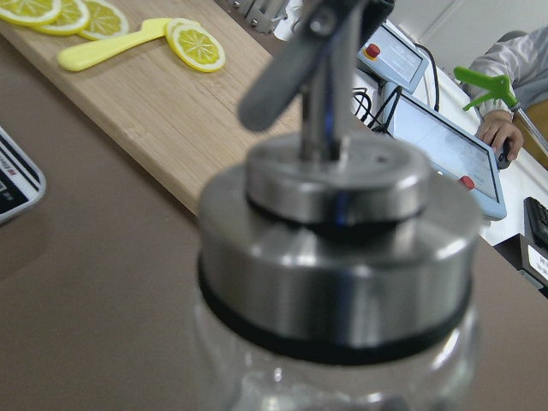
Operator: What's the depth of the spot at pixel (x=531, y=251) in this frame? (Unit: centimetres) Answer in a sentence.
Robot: The distance from the camera to the spot at pixel (x=531, y=251) is 65.4 cm.
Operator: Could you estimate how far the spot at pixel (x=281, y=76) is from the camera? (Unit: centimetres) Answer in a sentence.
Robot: The spot at pixel (x=281, y=76) lies at roughly 14.1 cm from the camera.
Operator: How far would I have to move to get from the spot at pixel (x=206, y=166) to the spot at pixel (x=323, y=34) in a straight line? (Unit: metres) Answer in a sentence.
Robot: A straight line from the spot at pixel (x=206, y=166) to the spot at pixel (x=323, y=34) would be 0.220 m long.
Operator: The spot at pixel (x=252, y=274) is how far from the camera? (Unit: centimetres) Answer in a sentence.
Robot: The distance from the camera to the spot at pixel (x=252, y=274) is 16.9 cm.
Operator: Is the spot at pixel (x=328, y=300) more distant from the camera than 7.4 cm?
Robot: Yep
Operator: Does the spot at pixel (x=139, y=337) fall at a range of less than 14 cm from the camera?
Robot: Nope
